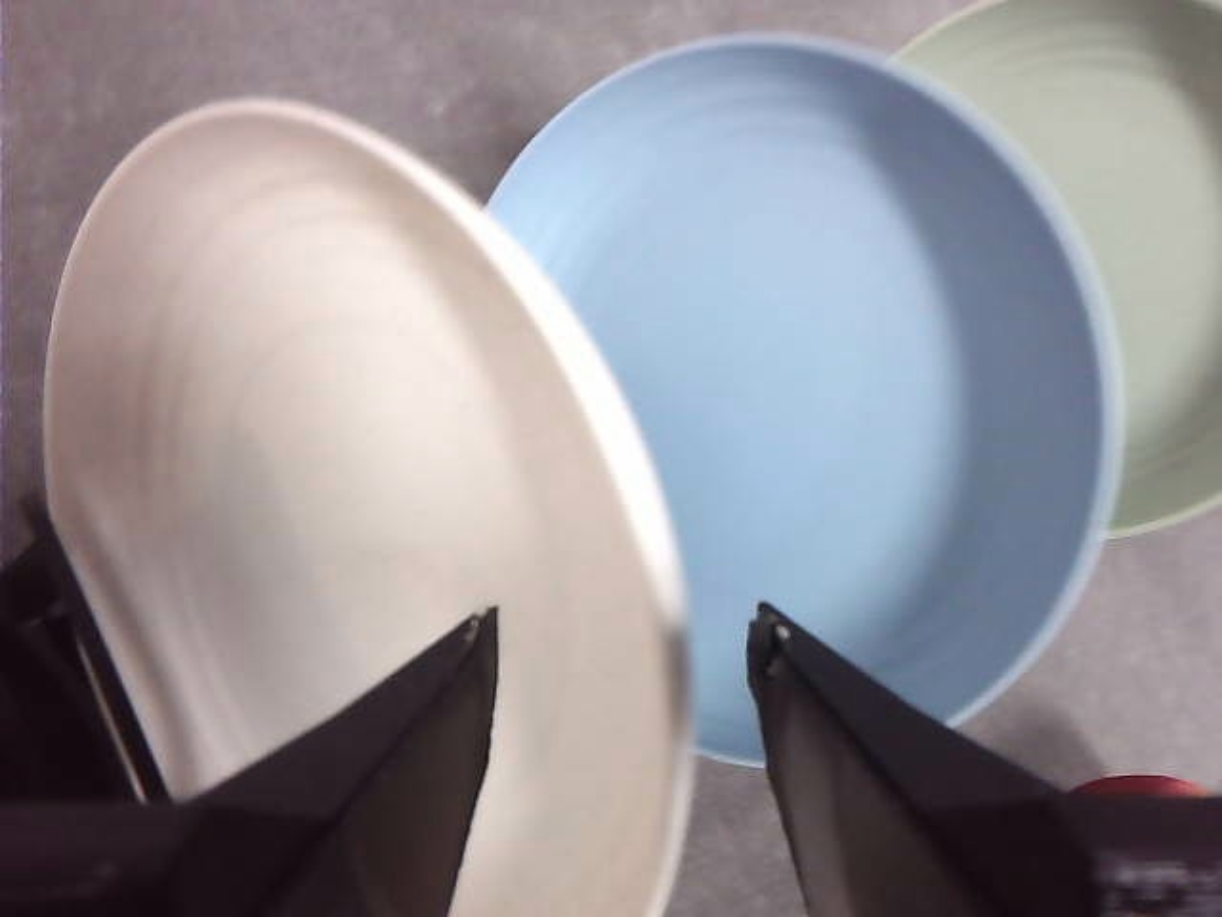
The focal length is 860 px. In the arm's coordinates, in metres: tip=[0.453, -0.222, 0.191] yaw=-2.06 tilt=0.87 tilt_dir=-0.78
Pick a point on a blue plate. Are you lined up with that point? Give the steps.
Blue plate: pixel (841, 384)
Where the gripper would land if lowered vertically: (586, 665)
Offset right in the image ≈ 0.083 m
Offset up in the image ≈ 0.094 m
Image right, in the arm's axes = (cos(yaw), sin(yaw)) = (cos(-2.06), sin(-2.06)) = (-0.470, -0.883)
Image up, in the arm's axes = (-sin(yaw), cos(yaw)) = (0.883, -0.470)
Move = offset right × image right + offset up × image up = 0.083 × (-0.470, -0.883) + 0.094 × (0.883, -0.470) = (0.044, -0.117) m
New position = tip + move = (0.453, -0.222) + (0.044, -0.117) = (0.497, -0.339) m
Distance to move = √(0.044² + (-0.117)²) = 0.125 m
Lined up (within 0.02 m)? 0.125 ≥ 0.02, so no
